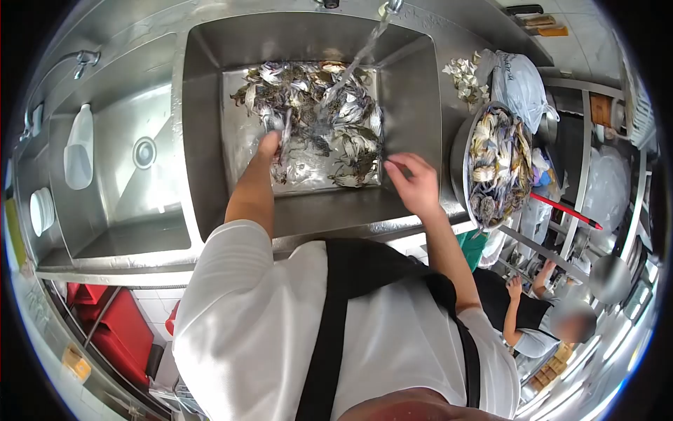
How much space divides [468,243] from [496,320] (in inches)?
23.31

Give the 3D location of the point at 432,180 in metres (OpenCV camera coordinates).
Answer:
(0.169, -0.055, 0.353)

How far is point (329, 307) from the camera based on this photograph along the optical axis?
0.643 ft

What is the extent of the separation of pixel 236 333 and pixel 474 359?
0.242 metres

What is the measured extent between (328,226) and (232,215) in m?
0.607

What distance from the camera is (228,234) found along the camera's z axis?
0.875ft

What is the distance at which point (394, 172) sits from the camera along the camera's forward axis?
37.7 centimetres

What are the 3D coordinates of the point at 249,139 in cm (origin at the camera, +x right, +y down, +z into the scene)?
(-30.4, -24.9, 68.0)

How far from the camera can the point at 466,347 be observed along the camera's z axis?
17.6cm

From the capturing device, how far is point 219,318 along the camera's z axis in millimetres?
137

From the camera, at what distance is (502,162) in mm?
364

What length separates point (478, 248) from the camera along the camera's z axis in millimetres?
1298

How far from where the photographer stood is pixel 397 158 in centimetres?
38.2

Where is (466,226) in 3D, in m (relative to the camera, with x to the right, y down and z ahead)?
(0.387, 0.045, 0.562)

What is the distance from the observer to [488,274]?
3.991 feet
